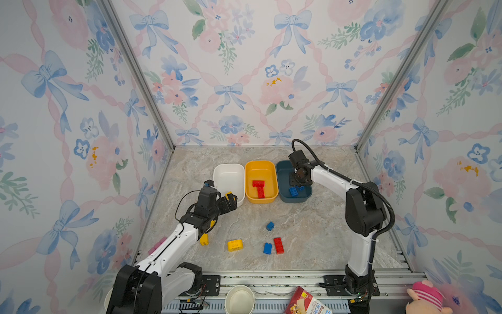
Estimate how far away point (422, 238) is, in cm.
79.6
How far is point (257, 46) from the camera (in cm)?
83.7
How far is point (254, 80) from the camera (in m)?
0.94
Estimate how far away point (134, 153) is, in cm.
88.5
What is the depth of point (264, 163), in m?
1.07
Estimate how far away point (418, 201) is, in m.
0.82
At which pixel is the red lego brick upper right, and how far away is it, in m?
(255, 183), 1.022 m
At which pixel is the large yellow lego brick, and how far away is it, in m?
(236, 245), 0.821 m
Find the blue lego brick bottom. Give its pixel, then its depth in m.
(267, 250), 0.836 m
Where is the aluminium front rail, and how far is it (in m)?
(269, 288), 0.756 m
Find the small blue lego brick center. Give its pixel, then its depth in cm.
(271, 225), 89.0 cm
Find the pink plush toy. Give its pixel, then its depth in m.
(426, 294), 0.683 m
